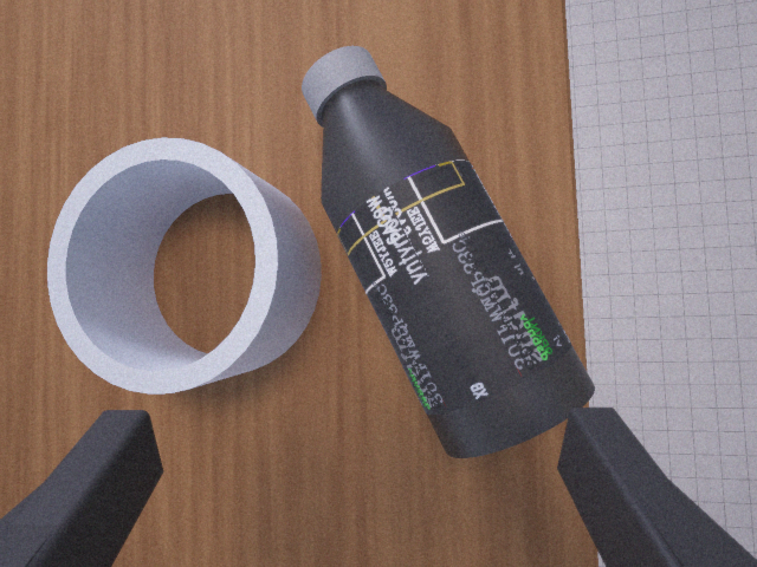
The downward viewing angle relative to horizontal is 79 deg.
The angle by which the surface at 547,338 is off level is 44 deg.
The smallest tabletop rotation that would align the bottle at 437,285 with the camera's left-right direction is 63 deg.
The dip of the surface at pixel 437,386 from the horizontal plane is 40 deg.
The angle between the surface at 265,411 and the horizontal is 0 deg.
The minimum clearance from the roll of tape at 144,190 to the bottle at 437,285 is 1.5 centimeters.
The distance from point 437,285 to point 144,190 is 12.9 centimeters.
